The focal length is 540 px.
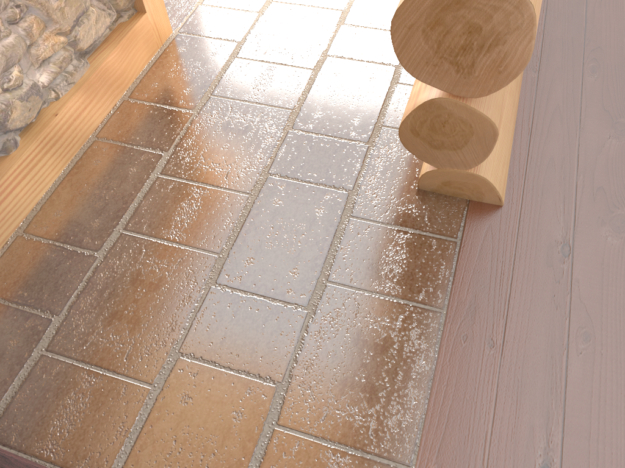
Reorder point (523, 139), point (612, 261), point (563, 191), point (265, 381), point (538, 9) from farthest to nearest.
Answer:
point (523, 139), point (563, 191), point (612, 261), point (265, 381), point (538, 9)

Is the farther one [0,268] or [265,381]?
[0,268]

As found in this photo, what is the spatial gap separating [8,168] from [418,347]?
1614mm

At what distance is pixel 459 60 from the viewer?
1623 mm

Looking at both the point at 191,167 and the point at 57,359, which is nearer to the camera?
the point at 57,359

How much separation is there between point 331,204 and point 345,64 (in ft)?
2.86

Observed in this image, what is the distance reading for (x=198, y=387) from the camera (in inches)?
66.4

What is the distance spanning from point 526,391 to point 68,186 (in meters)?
1.88

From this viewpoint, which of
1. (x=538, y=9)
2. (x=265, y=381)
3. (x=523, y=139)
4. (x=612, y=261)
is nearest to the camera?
(x=538, y=9)

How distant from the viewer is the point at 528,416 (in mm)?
1583

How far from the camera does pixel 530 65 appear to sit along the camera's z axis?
2.53 m

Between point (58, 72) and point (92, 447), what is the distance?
1.47m

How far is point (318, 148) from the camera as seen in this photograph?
2.28 m

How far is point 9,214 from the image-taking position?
2.06 metres

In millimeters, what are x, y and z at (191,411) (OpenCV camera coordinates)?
(-366, 539, 1645)

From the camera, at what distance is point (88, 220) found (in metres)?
2.11

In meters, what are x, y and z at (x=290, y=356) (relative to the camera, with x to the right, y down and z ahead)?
(-0.07, 0.39, 1.73)

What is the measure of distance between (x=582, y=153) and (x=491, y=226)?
56 centimetres

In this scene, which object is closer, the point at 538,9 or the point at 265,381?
the point at 538,9

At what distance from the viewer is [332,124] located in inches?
93.2

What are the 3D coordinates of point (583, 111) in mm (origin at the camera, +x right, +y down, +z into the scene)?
(1168, -527, 2331)

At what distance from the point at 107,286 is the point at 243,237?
510 mm

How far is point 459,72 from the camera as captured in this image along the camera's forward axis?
1.65 meters
